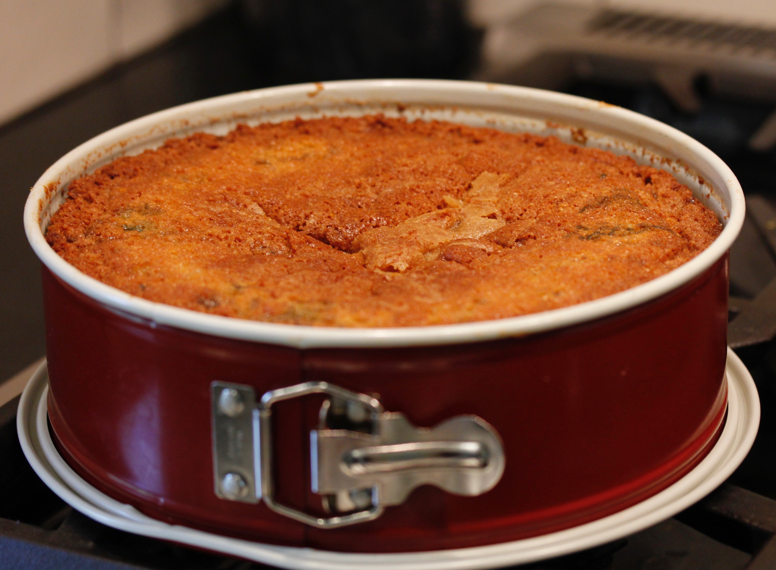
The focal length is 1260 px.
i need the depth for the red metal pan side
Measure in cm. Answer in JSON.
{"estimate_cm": 37.2}
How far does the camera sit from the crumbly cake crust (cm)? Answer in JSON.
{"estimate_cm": 47.9}
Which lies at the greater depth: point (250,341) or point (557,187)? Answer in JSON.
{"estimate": "point (557,187)"}
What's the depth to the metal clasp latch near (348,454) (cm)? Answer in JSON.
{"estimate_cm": 36.9}
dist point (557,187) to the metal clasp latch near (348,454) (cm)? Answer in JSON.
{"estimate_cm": 17.1}
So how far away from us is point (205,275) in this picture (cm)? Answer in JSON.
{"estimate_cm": 42.0}
